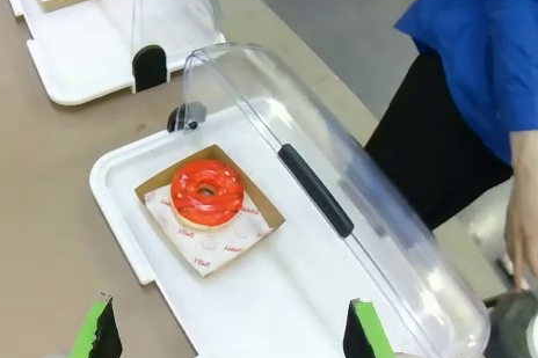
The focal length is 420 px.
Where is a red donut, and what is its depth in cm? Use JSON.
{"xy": [205, 187], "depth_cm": 51.7}
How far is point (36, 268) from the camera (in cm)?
46.8
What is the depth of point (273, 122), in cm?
38.0
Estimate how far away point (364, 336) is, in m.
0.114
